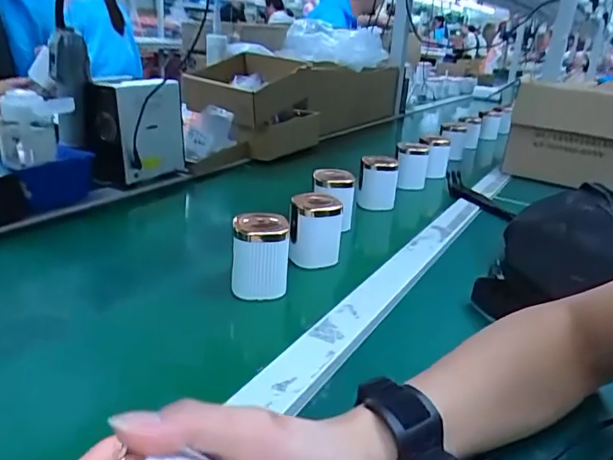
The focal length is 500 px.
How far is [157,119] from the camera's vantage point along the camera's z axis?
2.515ft

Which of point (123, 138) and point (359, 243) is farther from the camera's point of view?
point (359, 243)

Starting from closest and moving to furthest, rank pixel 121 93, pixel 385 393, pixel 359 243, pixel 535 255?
pixel 385 393 → pixel 535 255 → pixel 121 93 → pixel 359 243

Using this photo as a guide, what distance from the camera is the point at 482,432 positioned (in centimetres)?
29.9

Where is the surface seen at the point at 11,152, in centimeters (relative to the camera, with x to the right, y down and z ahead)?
(-37.4, -9.9, 63.7)

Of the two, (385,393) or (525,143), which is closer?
(385,393)

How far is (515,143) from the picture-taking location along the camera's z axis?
0.934m

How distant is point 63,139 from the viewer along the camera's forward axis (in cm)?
71.5

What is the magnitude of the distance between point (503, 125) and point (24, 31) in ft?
3.781

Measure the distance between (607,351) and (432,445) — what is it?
0.502 feet

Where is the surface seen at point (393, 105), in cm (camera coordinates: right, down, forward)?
(26.3, -37.6, 149.0)

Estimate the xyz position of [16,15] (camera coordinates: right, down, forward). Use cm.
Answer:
(-61.3, -45.3, 106.4)

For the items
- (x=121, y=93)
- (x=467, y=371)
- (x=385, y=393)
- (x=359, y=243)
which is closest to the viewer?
(x=385, y=393)

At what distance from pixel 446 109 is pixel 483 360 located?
182.2cm

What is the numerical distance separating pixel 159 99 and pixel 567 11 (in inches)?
41.20

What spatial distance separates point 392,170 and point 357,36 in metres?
0.568

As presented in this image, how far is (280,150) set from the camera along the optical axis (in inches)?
40.50

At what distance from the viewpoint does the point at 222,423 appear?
0.211 m

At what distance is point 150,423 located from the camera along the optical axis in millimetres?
195

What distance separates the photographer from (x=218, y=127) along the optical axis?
87.3 cm

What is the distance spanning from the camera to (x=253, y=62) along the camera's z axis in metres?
1.125

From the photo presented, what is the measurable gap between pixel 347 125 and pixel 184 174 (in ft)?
1.731

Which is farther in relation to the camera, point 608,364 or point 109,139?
point 109,139
